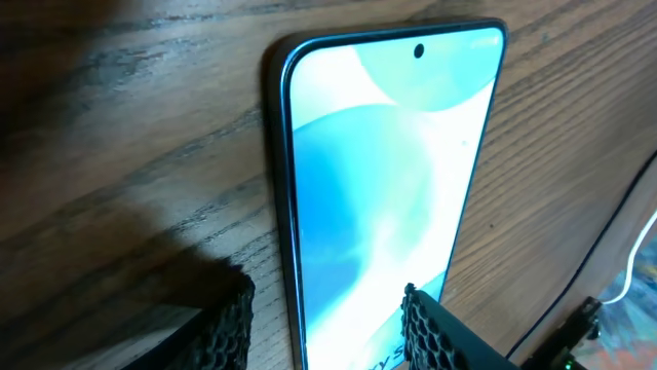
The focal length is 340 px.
The phone at <380, 94> is on the left or the right of the end effector? Right.
Which direction along the image's vertical axis must the gripper shift to point at the phone at <380, 94>? Up.
